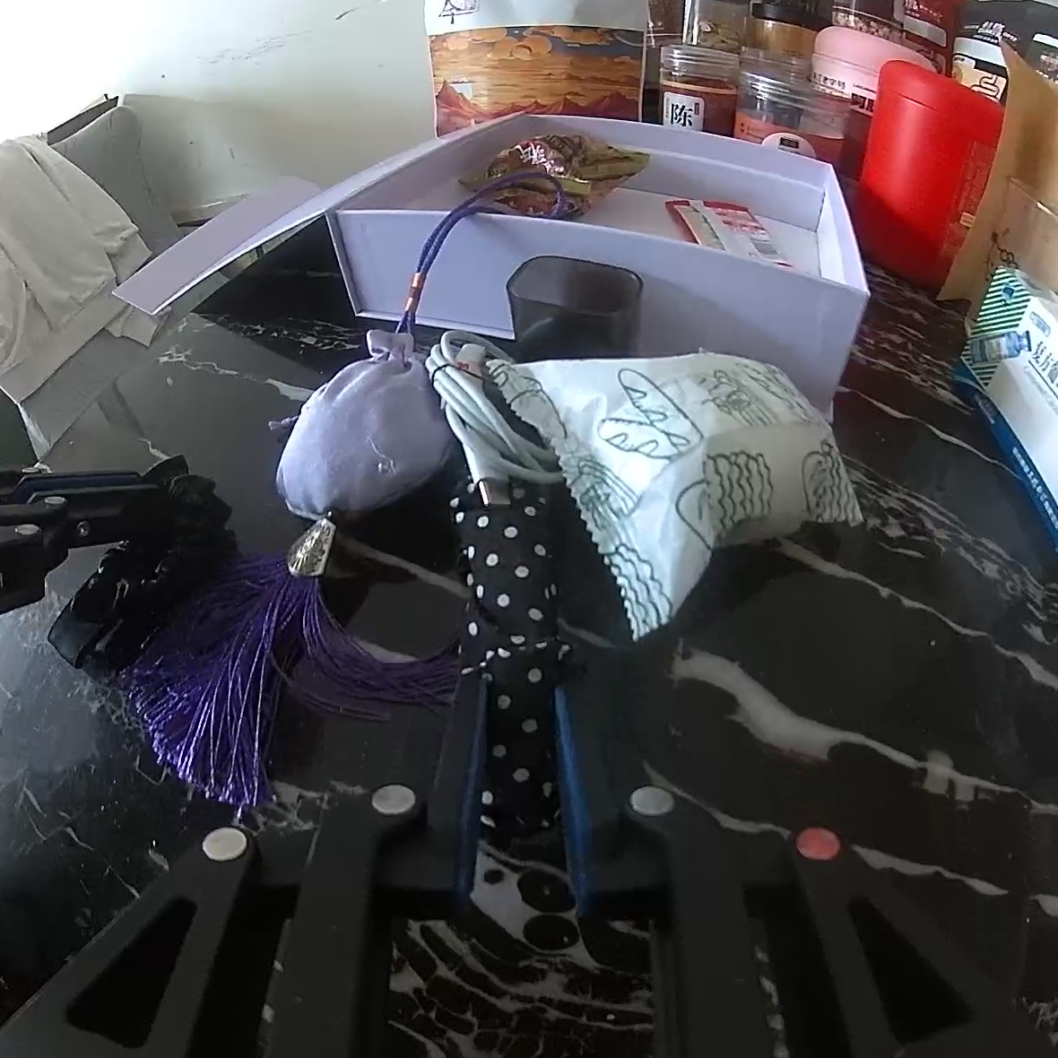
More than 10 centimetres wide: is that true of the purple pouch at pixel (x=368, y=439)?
No
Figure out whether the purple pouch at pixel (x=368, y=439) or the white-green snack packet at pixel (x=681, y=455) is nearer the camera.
The white-green snack packet
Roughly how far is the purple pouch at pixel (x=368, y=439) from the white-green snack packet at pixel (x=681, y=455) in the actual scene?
About 9 centimetres
